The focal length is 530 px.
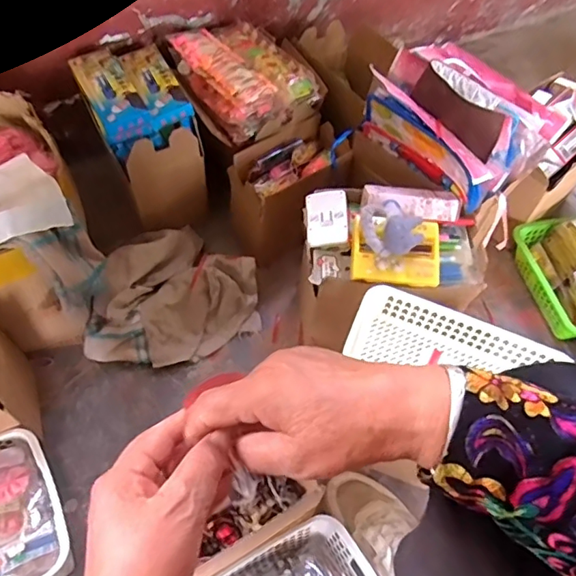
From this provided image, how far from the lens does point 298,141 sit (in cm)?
93.6

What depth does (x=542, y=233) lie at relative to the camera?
0.988 meters

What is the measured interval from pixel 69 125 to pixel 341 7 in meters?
0.641

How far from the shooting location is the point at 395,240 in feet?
2.169

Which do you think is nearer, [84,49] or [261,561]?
[261,561]

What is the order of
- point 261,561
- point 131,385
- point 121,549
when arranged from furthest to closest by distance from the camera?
point 131,385, point 261,561, point 121,549

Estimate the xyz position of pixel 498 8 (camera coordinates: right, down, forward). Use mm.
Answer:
(594, -789, 1482)

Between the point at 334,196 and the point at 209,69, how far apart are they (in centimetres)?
33.9

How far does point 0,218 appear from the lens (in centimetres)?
60.4

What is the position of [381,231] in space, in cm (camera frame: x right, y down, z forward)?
(12.2, -7.4, 68.8)

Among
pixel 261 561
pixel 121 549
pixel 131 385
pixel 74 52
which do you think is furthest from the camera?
pixel 74 52

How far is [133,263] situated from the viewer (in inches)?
33.15

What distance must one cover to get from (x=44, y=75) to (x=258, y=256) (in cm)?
49.6

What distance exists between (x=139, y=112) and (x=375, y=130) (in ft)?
1.186

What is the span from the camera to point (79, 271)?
0.722 meters

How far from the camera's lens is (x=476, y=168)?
0.699 meters

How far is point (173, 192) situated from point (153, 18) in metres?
0.320

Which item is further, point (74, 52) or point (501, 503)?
point (74, 52)

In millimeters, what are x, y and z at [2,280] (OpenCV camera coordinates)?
(-364, -10, 668)

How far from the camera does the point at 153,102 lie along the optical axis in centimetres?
83.3

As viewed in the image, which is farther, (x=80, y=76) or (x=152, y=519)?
(x=80, y=76)

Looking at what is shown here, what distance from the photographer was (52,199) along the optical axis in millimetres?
672

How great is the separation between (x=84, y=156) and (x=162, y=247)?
316mm
